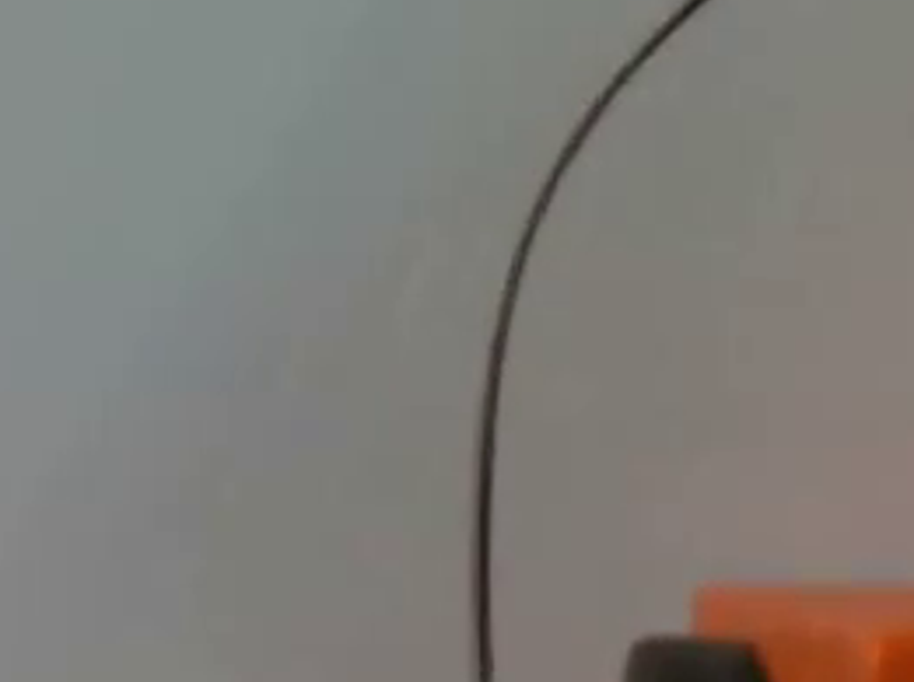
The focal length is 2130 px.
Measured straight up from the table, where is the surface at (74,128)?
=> 0.0 cm
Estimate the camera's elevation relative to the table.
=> 15.7 cm
